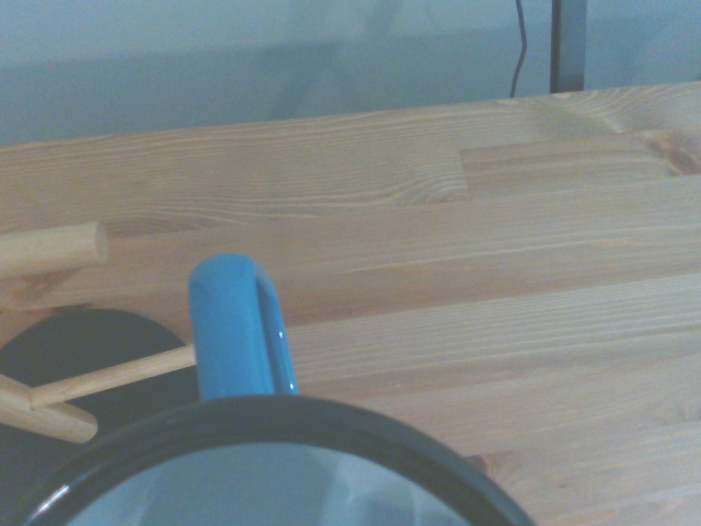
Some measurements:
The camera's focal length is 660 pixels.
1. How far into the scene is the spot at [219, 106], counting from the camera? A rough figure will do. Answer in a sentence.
Seen from the camera, the spot at [219, 106] lies at a depth of 0.98m.
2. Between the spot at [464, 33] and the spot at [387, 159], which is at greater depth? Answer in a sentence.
Between the spot at [464, 33] and the spot at [387, 159], the object deeper in the scene is the spot at [464, 33].
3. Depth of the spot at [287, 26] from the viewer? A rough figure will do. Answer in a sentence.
Looking through the camera, the spot at [287, 26] is about 0.86m away.
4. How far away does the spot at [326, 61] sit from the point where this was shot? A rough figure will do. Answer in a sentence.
The distance from the camera to the spot at [326, 61] comes out to 0.93m.
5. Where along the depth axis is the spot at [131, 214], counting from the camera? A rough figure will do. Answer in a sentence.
The spot at [131, 214] lies at roughly 0.49m from the camera.
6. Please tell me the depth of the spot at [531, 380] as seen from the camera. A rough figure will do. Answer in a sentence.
Seen from the camera, the spot at [531, 380] lies at a depth of 0.47m.
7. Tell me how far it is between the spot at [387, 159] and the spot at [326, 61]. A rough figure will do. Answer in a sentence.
Measured point to point, the spot at [387, 159] and the spot at [326, 61] are 0.46m apart.
